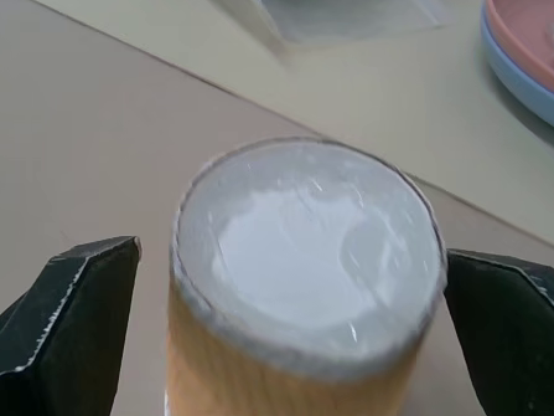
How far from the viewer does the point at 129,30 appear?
30.6 centimetres

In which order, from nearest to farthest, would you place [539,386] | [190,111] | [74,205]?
[539,386]
[74,205]
[190,111]

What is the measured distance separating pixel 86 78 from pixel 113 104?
3.0 cm

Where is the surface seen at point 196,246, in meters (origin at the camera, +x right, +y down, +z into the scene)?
(-0.016, 0.007, 0.094)

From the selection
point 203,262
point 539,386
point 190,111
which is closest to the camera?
point 539,386

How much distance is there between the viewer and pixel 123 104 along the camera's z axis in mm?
255

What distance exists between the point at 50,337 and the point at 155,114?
0.208 meters

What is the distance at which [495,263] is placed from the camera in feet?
0.277

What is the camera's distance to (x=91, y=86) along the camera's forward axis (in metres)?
0.263

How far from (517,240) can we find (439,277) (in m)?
0.145

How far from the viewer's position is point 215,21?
1.055 ft

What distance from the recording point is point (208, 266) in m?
0.092

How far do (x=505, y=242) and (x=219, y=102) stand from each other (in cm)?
15.7

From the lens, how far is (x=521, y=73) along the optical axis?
0.867ft

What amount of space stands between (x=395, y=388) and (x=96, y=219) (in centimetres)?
14.7

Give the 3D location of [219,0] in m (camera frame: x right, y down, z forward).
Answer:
(-0.040, -0.143, 0.340)

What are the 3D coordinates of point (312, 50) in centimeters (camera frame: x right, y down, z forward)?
(2.2, -9.8, 31.0)

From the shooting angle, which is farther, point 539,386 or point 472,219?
point 472,219

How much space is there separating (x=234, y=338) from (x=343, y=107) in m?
0.210

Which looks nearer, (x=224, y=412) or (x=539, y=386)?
(x=539, y=386)

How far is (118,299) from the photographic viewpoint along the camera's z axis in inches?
3.46

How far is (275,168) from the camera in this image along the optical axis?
0.113 metres

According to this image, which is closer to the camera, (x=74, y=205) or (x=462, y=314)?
(x=462, y=314)
